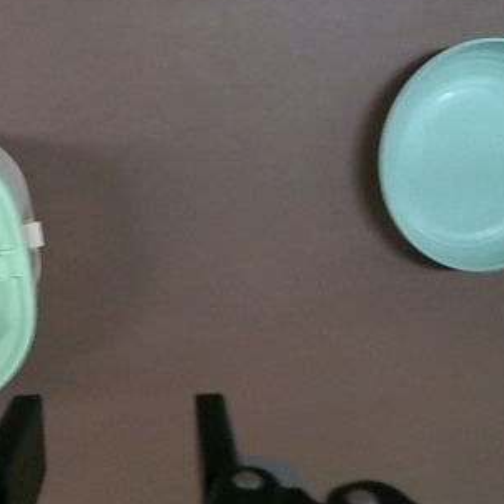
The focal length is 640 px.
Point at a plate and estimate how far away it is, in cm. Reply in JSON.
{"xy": [486, 150], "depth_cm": 55.6}
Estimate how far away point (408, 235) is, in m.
0.538
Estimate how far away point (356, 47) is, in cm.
53.6
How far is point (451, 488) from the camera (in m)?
0.607
